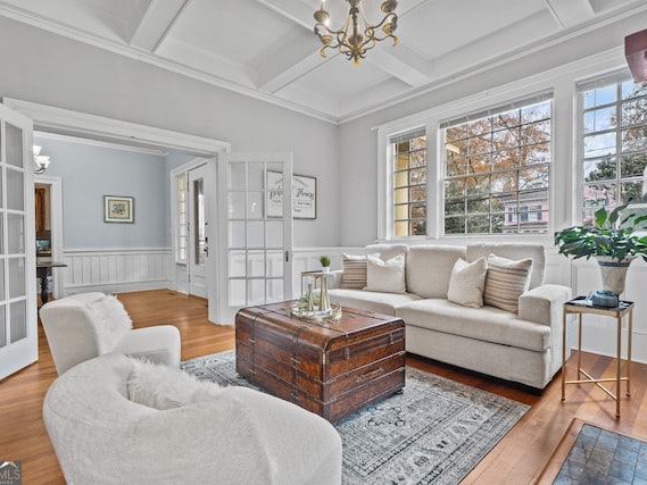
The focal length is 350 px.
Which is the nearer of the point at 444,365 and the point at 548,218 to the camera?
the point at 444,365

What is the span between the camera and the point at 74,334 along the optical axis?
49.6 inches

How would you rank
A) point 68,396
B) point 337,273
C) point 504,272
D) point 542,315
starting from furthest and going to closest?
1. point 337,273
2. point 504,272
3. point 542,315
4. point 68,396

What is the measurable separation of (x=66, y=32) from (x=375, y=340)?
363 cm

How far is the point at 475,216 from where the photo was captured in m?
3.91

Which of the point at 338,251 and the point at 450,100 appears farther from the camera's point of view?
the point at 338,251

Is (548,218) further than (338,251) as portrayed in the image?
No

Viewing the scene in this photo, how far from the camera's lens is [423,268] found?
3549mm

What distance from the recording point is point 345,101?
5047 millimetres

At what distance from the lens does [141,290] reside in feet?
21.4

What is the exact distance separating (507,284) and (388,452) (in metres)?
1.68

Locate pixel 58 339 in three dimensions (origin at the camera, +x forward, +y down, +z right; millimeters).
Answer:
(1259, 357, -979)

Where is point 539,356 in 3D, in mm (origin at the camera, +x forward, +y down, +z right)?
(2271, 725, 1377)

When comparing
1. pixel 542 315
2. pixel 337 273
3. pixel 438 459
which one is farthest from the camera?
pixel 337 273

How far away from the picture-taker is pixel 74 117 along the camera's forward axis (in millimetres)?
3019

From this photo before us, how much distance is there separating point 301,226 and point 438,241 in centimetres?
184

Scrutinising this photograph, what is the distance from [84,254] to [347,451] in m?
6.05

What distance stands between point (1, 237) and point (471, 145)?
4465 mm

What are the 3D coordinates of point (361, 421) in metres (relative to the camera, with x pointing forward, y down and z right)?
(1.95, 1.00, 0.21)

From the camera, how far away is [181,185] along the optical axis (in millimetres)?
6377

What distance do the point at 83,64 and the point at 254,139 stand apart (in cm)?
184

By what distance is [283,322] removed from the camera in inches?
86.3

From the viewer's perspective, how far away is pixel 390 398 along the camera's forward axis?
7.32ft
